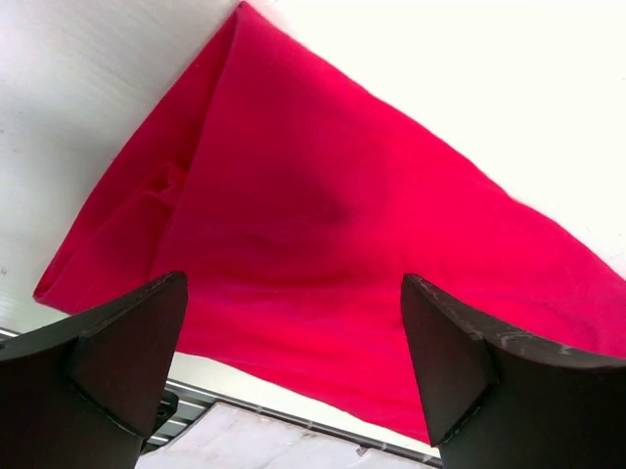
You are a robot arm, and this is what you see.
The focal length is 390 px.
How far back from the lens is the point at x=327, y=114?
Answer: 169 millimeters
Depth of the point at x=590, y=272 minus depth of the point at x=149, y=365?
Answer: 131 millimeters
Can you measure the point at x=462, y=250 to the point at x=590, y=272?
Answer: 95 millimeters
